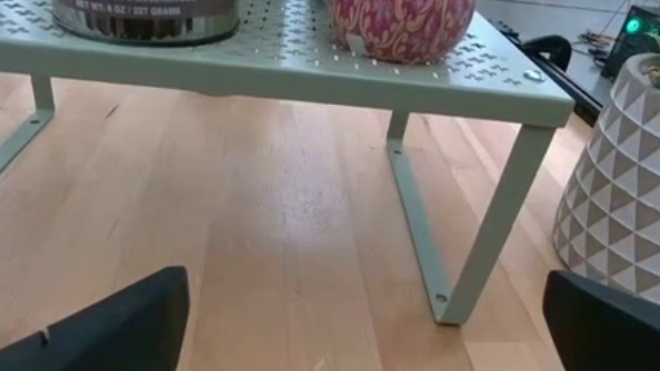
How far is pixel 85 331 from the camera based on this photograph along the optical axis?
0.238 ft

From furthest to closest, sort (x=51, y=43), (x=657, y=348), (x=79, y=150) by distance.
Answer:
(x=79, y=150), (x=51, y=43), (x=657, y=348)

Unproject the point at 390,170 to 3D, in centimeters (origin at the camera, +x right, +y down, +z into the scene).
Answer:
(4.8, -1.2, 40.5)

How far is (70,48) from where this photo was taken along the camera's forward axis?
0.178 m

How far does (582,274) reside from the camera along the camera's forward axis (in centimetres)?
31.3

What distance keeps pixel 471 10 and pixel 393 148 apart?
0.231m

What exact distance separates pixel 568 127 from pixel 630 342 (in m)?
0.502

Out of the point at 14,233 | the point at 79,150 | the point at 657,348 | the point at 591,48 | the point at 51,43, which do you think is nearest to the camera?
the point at 657,348

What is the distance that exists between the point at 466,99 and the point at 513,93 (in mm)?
18

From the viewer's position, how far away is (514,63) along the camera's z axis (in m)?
0.225

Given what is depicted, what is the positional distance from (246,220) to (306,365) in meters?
0.117

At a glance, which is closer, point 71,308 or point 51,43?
point 51,43

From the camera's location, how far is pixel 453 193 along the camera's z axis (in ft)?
1.272

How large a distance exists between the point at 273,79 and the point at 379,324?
0.145 m

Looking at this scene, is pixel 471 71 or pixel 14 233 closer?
pixel 471 71

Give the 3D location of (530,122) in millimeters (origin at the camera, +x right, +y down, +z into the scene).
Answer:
(79, -25, 198)

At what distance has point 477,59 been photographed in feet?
0.730

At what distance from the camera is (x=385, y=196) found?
0.371 meters

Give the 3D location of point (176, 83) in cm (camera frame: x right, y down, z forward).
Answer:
(-5.6, -3.7, 18.5)

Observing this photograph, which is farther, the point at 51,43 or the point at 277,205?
the point at 277,205

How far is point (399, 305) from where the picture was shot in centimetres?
27.9

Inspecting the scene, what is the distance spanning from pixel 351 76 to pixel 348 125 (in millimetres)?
276

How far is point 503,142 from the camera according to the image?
476 mm
